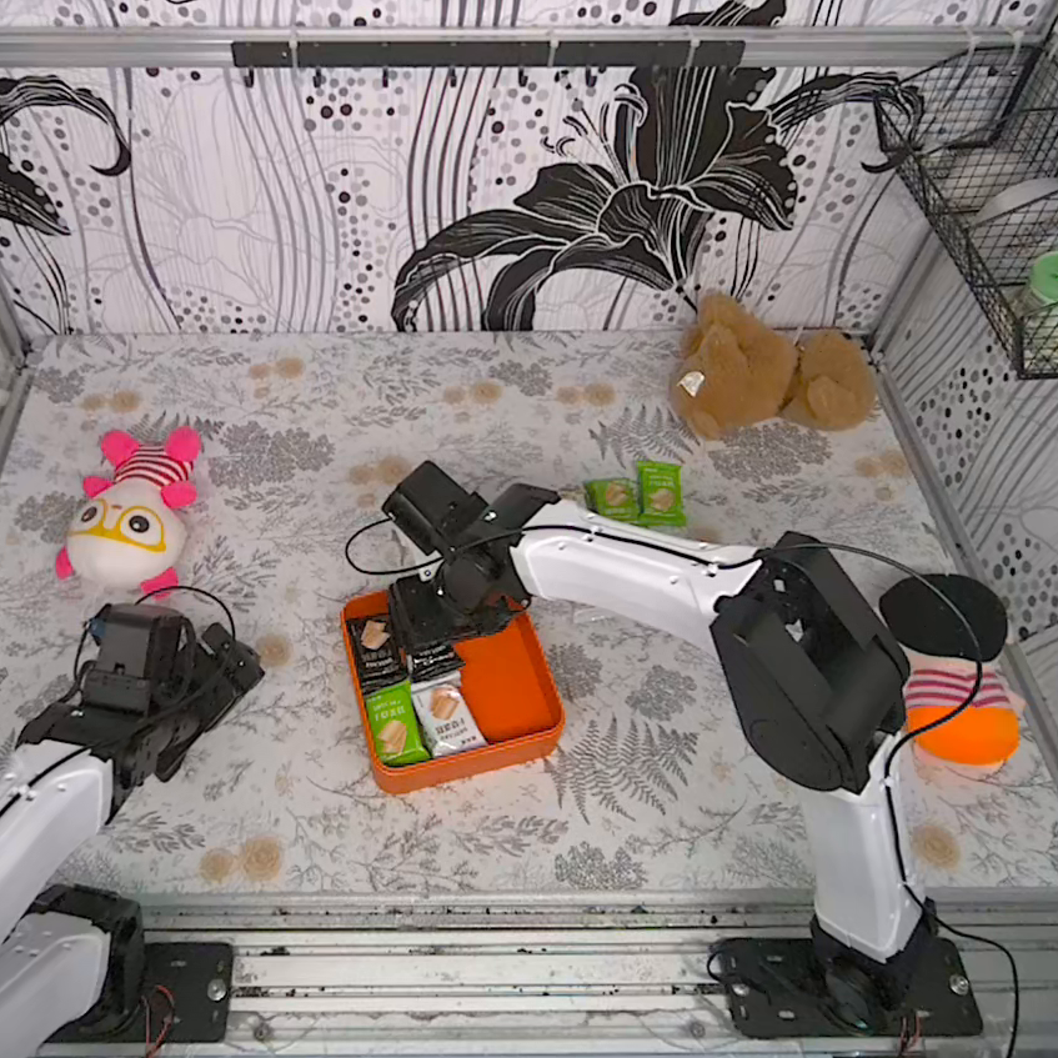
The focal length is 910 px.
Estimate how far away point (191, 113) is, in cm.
101.9
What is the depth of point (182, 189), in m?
1.094
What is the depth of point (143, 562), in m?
0.968
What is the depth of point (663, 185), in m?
1.104
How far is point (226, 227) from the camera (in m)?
1.135
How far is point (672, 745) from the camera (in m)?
0.886
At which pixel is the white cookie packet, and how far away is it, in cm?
(451, 726), 87.1 cm
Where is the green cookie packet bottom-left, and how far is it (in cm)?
(397, 726), 87.0 cm
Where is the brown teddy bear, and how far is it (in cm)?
(738, 375), 106.9 cm
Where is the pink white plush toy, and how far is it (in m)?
(128, 527), 0.960 m
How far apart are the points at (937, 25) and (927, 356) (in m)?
0.426
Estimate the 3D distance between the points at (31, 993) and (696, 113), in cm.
100.9
